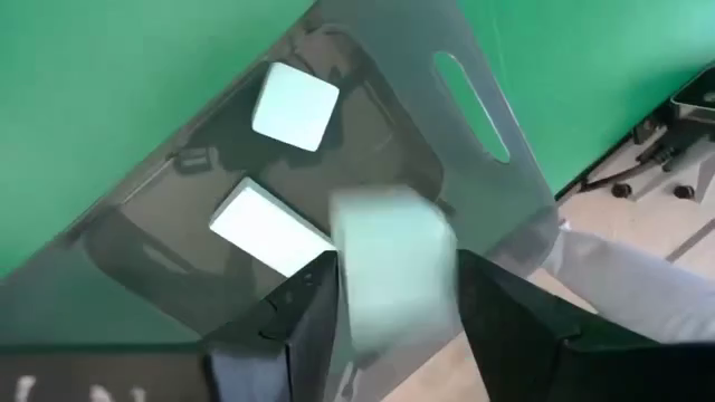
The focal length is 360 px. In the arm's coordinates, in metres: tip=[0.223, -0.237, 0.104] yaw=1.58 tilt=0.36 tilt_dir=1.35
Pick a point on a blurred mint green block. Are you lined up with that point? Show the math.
Blurred mint green block: pixel (393, 268)
Where the gripper would land: (393, 267)
Gap right in the picture ≈ -0.007 m
Gap up in the picture ≈ 0.009 m
Picture right, in the arm's axes = (cos(yaw), sin(yaw)) = (cos(1.58), sin(1.58)) = (-0.009, 1.000)
Picture up, in the arm's axes = (-sin(yaw), cos(yaw)) = (-1.000, -0.009)
Move = gap right * picture right + gap up * picture up = -0.007 * (-0.009, 1.000) + 0.009 * (-1.000, -0.009) = (-0.009, -0.007) m
Target = tip + move = (0.223, -0.237) + (-0.009, -0.007) = (0.214, -0.244) m
Length of the move = sqrt((-0.009)^2 + (-0.007)^2) = 0.011 m
Lined up (within 0.02 m)? 0.011 < 0.02, so yes
